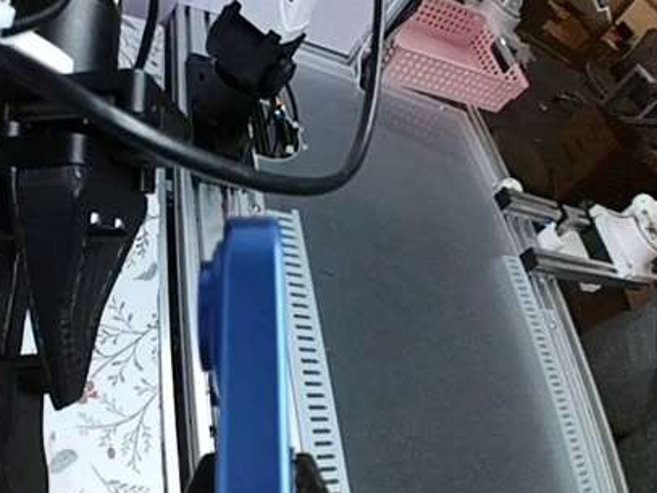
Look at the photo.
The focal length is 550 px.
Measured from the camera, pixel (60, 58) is 0.142 m away.
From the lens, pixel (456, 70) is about 0.853 m away.
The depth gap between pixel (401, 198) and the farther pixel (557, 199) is 1.815 m.
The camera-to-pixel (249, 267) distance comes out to 0.069 m.
